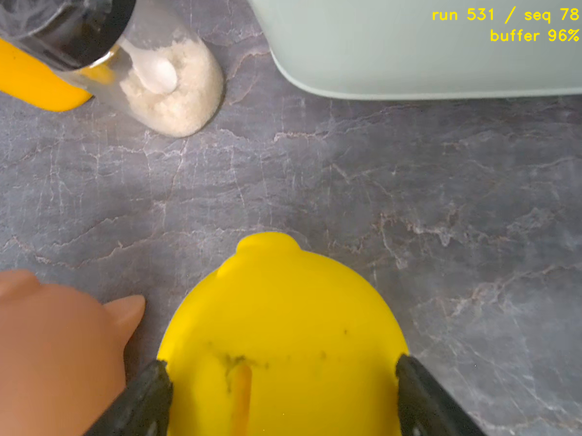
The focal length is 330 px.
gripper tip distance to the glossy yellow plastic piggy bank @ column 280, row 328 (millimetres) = 13
